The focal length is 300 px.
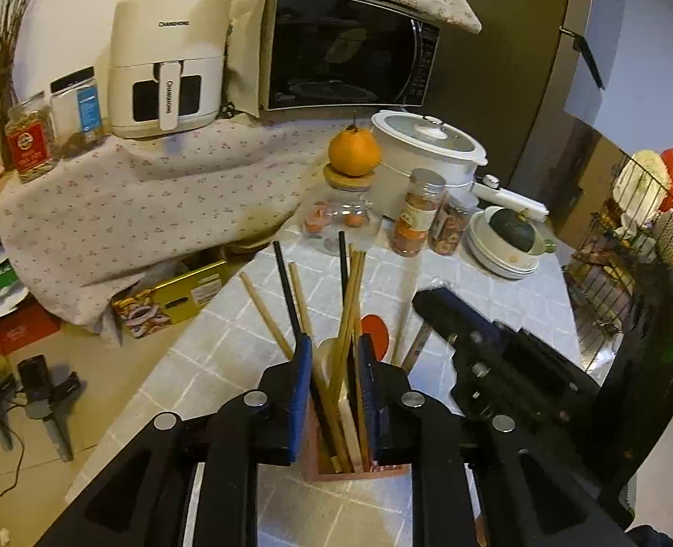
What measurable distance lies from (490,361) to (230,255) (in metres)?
0.634

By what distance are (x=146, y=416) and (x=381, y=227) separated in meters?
0.496

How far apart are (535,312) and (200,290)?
692mm

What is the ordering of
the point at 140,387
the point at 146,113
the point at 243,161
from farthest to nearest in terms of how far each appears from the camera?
the point at 243,161 → the point at 146,113 → the point at 140,387

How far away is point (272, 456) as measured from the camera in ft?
0.203

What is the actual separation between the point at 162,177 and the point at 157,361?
39.1 cm

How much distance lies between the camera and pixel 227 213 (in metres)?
0.595

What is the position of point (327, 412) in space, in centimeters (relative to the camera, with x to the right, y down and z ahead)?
(-0.7, 10.5, 20.8)

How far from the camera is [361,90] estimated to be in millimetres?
549

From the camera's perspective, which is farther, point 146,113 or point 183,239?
point 183,239

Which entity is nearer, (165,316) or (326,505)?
(326,505)

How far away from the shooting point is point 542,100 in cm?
53.8

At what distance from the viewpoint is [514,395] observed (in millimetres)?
99

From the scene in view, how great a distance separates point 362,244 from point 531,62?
2.280 ft

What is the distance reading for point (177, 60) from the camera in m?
0.344

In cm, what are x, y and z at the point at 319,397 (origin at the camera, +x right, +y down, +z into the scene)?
(-1.3, 9.1, 20.5)

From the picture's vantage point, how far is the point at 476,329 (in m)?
0.147

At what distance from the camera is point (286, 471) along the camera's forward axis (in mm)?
252

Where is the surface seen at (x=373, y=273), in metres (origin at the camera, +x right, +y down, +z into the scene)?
(0.059, 0.000, 0.470)

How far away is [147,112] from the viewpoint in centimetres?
37.6

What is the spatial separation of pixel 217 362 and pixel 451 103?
36.68 inches

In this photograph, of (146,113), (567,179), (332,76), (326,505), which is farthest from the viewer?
(567,179)
